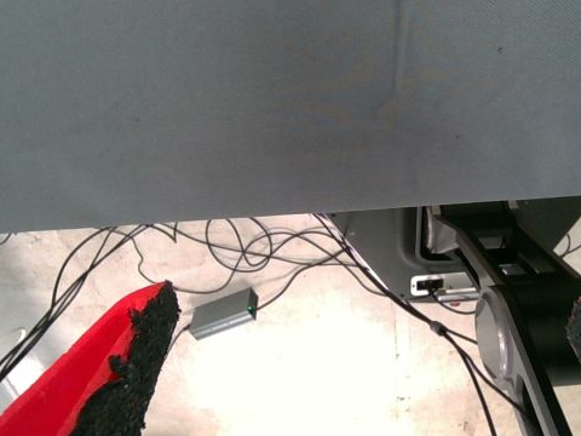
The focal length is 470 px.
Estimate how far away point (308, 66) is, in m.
0.215
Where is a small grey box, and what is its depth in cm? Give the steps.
Pixel: (233, 310)
Opposite edges: (190, 325), (257, 301)
Size in the image = √((257 - 190)² + (325 - 301)²) = 71 px
Physical size ≈ 22.0 cm
Distance from the camera = focal length · physical size / size in the image = 470 · 22.0 / 71 = 145.6 cm
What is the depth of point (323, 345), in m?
1.579
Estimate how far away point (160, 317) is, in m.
0.088
